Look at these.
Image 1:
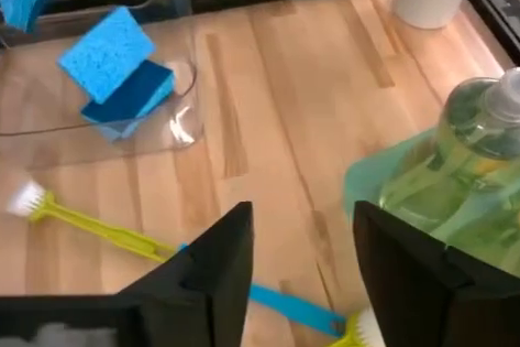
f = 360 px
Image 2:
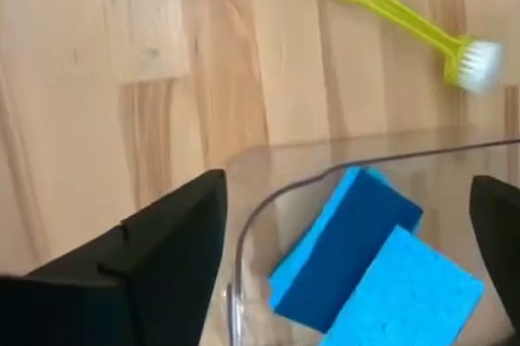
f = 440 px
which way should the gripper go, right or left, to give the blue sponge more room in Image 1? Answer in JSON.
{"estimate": "right"}

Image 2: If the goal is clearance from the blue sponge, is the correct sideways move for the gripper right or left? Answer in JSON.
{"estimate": "left"}

